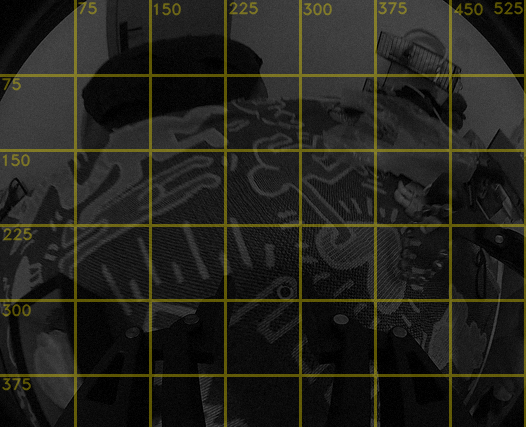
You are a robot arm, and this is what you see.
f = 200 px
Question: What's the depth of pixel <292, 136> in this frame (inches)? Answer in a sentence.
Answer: Pixel <292, 136> sits 11.7 in from the camera.

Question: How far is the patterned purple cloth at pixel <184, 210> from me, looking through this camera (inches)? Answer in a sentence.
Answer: The patterned purple cloth at pixel <184, 210> sits 7.7 in from the camera.

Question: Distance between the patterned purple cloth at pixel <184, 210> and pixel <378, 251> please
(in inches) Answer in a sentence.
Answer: distance from the patterned purple cloth at pixel <184, 210> to pixel <378, 251> is roughly 8.2 in

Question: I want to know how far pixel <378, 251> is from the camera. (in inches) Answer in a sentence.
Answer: The z-distance from the camera to pixel <378, 251> is 7.6 in.

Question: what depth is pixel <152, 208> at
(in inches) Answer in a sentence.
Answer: The distance between the lens and pixel <152, 208> is 7.6 in.

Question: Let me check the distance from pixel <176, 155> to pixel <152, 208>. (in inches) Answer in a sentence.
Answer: Pixel <176, 155> and pixel <152, 208> sit about 3.8 in from each other.

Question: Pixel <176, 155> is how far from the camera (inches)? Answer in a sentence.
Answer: Relative to the camera, pixel <176, 155> sits at a depth of 9.8 in.

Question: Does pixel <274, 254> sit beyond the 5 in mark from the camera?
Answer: yes

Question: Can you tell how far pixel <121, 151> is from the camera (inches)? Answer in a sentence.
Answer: In this image, the depth of pixel <121, 151> is roughly 9.1 in.

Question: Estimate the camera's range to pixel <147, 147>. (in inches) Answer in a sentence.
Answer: The camera sees pixel <147, 147> at a depth of 9.9 in.

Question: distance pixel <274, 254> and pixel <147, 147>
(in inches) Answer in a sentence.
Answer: The direct distance between pixel <274, 254> and pixel <147, 147> works out to 9.6 in.

